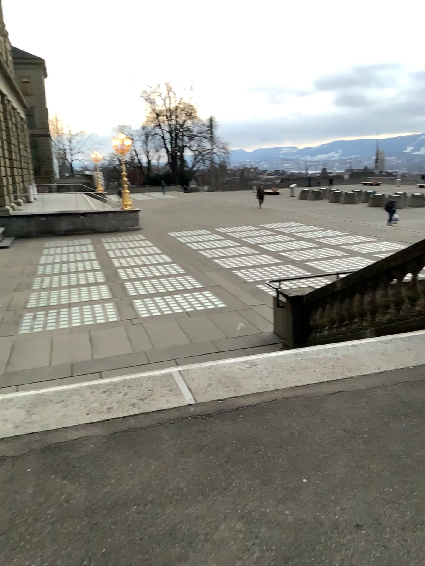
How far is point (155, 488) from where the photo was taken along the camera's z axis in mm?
2295

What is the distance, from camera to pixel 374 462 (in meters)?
2.45

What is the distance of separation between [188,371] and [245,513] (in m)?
1.62

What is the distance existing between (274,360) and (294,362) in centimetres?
16

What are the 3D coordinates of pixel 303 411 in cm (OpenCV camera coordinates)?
(58, 85, 297)

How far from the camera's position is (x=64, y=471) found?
8.06ft

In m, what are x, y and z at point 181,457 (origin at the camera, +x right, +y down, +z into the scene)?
(-0.16, 0.98, 2.54)

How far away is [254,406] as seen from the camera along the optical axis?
305cm

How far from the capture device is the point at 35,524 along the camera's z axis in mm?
2086

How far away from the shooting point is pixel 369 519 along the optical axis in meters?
2.06

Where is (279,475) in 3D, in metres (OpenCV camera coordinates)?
(0.34, 1.00, 2.37)

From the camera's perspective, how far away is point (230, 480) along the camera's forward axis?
234 centimetres

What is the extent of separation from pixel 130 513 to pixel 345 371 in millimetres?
1986

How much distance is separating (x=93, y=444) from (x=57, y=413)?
0.47 meters

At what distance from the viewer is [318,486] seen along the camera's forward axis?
7.50 ft

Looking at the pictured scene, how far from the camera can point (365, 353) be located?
3838 millimetres
